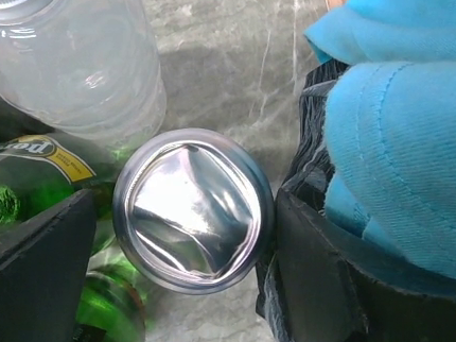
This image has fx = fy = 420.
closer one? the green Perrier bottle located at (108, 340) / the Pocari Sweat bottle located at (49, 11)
Pocari Sweat bottle
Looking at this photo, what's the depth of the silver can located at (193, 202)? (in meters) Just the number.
0.14
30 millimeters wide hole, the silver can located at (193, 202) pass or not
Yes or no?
no
